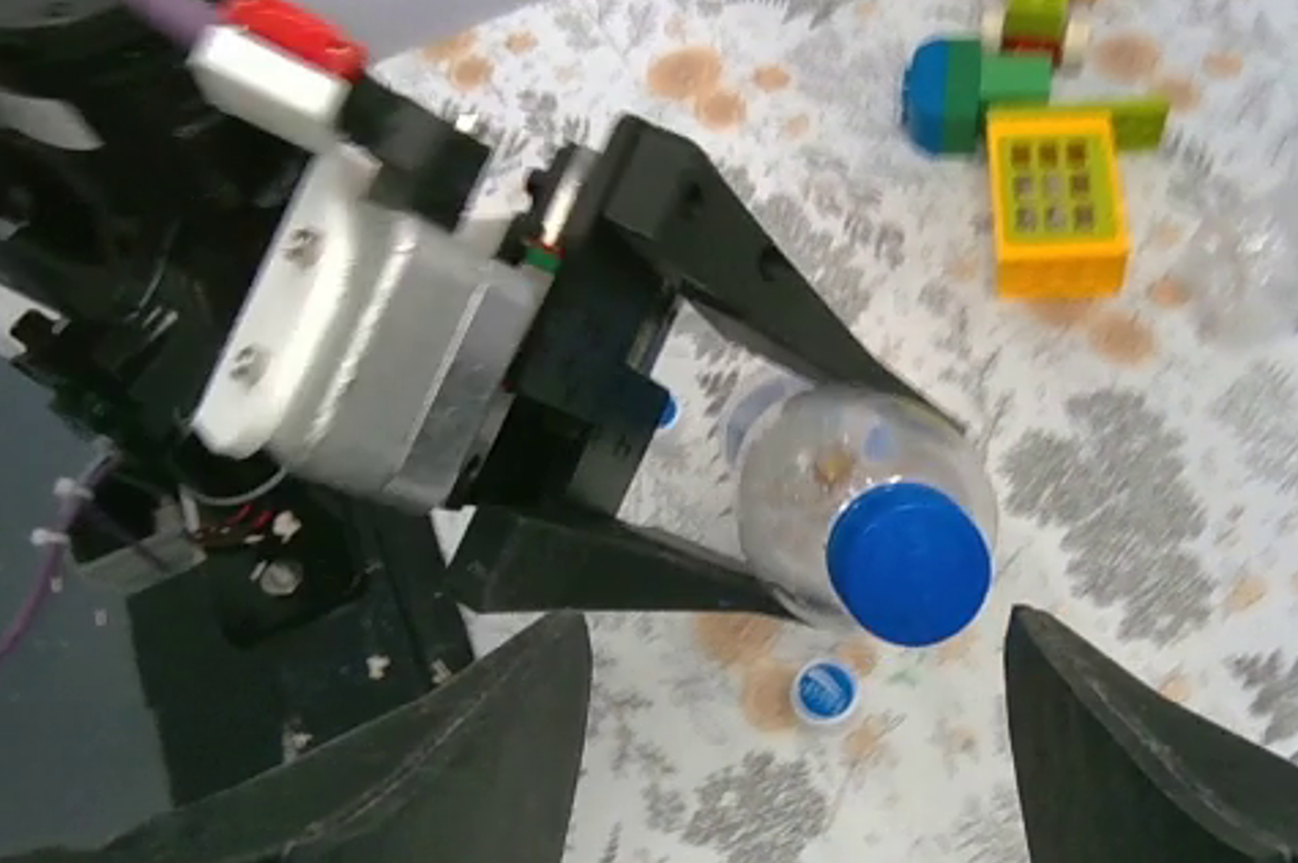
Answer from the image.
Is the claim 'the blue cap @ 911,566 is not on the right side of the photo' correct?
no
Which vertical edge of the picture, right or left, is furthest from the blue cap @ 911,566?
left
